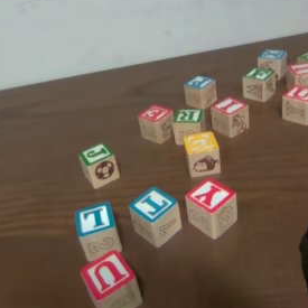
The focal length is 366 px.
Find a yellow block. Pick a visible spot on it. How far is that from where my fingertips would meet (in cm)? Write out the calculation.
Where the fingertips would meet: at (120, 242), depth ≈ 9.5 cm
Yellow block: at (202, 149), depth ≈ 34.5 cm
Ahead = object depth - fingertip depth = 34.5 - 9.5 = 25.0 cm
Right of the fingertips ≈ 7.5 cm
Down from the fingertips ≈ 0.1 cm
Straight-line distance = √(ahead² + right² + down²) = √(25.0² + 7.5² + 0.1²) = 26.1 cm
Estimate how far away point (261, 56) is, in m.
0.483
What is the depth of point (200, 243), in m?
0.291
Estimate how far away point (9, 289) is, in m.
0.290
